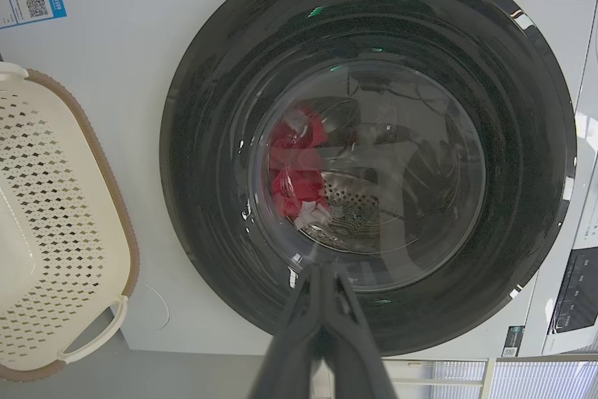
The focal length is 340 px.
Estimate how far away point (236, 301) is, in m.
0.418
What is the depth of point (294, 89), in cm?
37.1
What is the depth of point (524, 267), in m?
0.372
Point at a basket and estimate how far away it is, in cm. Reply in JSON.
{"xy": [16, 244], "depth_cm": 40.9}
